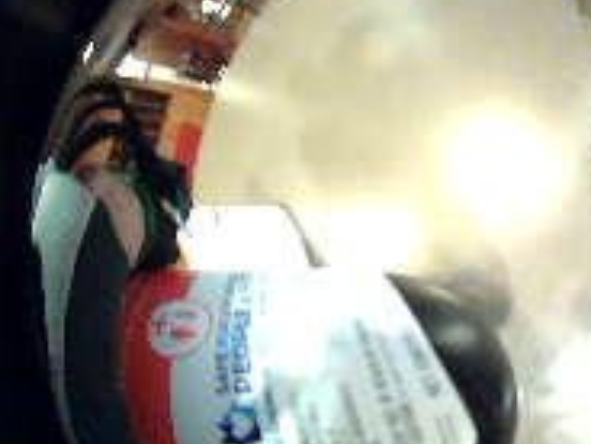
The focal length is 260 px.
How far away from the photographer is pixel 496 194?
95 millimetres

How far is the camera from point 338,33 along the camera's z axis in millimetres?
222

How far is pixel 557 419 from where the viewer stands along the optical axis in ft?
0.179

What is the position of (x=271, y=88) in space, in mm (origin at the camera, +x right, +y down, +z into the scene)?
(-45, -156, 310)

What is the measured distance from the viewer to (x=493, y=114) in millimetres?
99

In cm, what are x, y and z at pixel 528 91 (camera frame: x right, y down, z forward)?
(10.2, -7.1, 8.3)

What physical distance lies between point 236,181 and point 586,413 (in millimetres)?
388

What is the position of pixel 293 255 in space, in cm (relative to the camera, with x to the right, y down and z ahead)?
(-0.2, 2.5, 20.6)

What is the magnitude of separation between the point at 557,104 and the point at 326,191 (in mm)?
158

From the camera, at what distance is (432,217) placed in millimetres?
124

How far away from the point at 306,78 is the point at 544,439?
333 millimetres

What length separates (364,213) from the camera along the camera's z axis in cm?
16.3

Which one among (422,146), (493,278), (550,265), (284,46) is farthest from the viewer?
(284,46)

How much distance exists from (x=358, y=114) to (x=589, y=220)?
0.527ft

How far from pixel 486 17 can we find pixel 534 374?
21.3 cm

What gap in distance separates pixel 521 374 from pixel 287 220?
197 mm

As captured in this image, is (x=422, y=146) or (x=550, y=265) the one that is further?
(x=422, y=146)

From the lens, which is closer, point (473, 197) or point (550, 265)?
point (550, 265)

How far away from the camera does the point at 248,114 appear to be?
0.353 meters

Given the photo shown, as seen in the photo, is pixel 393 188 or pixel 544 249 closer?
pixel 544 249

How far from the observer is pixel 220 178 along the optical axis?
1.322ft

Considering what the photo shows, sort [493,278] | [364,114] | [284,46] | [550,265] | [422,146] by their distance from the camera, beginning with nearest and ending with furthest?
1. [550,265]
2. [493,278]
3. [422,146]
4. [364,114]
5. [284,46]

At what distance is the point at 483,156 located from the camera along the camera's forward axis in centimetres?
10.2
